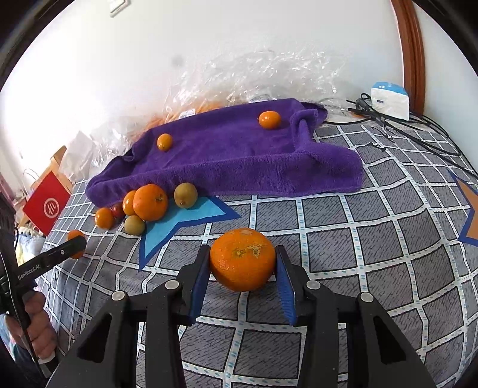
Which would a vertical shutter slit moving right-to-left across the frame expose last, the smaller orange at x=165, y=140 or the round orange at x=241, y=256?
the smaller orange

If a cover slid in from the right edge of the image, would the smaller orange at x=165, y=140 be hidden after or before the round orange at x=241, y=256?
after

When painting this scene from back to front, would the smaller orange at x=165, y=140 be painted before the round orange at x=241, y=256?
yes

